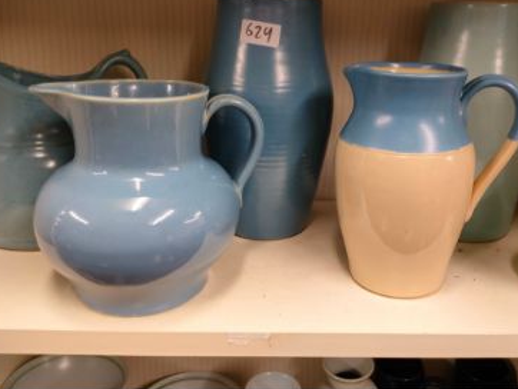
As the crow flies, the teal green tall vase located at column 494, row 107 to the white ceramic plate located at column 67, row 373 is 23 inches.
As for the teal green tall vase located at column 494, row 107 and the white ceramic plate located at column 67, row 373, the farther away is the white ceramic plate.
